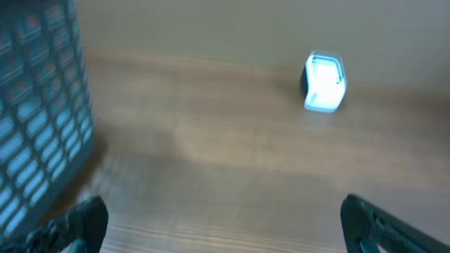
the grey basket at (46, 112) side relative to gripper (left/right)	Left.
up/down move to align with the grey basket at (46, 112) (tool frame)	Down by 2.5 cm.
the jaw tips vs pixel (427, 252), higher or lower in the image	Higher.
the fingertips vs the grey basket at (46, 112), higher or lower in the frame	Lower.
